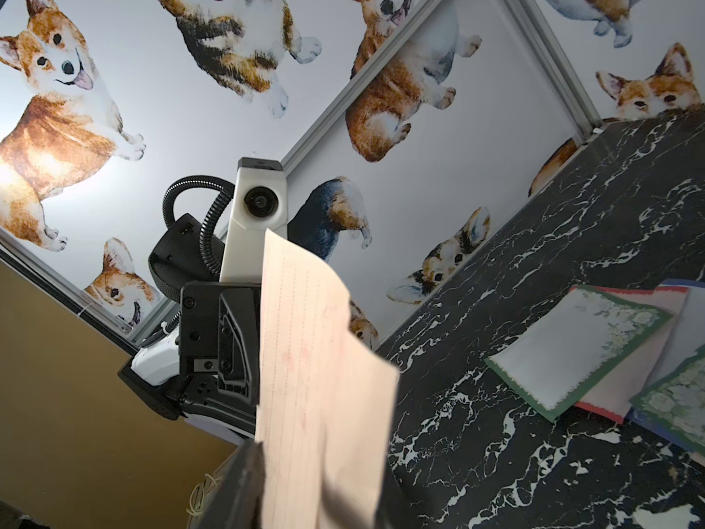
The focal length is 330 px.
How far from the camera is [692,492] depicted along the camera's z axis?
0.315 m

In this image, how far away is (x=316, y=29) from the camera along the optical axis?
2.079 feet

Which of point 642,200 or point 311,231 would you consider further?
point 311,231

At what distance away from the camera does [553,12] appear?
663mm

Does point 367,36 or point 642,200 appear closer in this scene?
point 642,200

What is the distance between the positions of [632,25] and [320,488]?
0.793 m

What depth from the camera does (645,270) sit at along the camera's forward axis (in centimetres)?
47.4

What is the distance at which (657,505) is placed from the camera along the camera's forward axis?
32.2 centimetres

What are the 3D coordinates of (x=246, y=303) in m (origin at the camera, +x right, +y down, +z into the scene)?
(-0.067, 0.023, 0.195)

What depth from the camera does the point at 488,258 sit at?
70.5 centimetres

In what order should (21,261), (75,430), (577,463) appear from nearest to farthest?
(577,463) < (21,261) < (75,430)

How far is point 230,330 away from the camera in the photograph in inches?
7.83

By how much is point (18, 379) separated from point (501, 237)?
1.278 m

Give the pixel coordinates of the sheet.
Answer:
[309,375]

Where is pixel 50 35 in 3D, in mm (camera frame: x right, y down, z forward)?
(-567, -402, 537)

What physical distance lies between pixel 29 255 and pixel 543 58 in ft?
3.759

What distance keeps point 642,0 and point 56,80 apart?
3.281 ft

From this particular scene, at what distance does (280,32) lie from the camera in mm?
621
